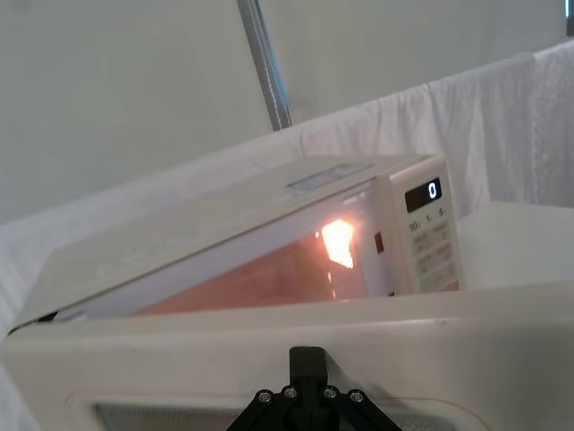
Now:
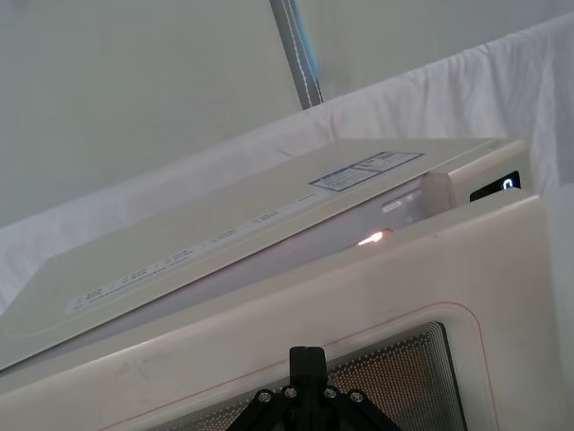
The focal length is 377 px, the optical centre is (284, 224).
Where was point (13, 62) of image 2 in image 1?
[10, 77]
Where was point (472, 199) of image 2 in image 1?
[407, 199]
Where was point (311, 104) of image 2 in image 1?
[281, 127]
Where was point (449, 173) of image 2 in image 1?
[390, 177]
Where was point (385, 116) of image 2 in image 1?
[345, 139]
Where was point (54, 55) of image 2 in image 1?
[49, 73]
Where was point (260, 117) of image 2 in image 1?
[236, 137]
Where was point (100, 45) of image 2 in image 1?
[93, 67]
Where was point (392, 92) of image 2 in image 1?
[351, 119]
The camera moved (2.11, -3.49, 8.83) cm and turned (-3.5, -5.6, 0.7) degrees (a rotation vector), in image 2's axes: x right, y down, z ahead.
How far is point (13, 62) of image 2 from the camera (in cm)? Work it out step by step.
Same point in image 1: (10, 77)
Lens distortion: small
Corrected for the turn = (10, 77) rotated by (3.5, 5.6, -0.7) degrees = (55, 63)
Disparity in x = 55 - 13 = 42 px
Pixels from centre = 55 - 284 = -229 px
Depth = (focal length × move right - pixels from centre × move ahead) / disparity = (377 × 2.11 - (-229) × 8.83) / 42 = (795.47 - (-2022.07)) / 42 = 2817.54 / 42 = 67.1 cm
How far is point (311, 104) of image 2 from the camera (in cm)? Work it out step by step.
Same point in image 1: (281, 127)
Lens distortion: small
Corrected for the turn = (281, 127) rotated by (3.5, 5.6, -0.7) degrees = (317, 101)
Disparity in x = 317 - 311 = 6 px, too small to triangulate
Estimated depth ≈ 84.6 cm
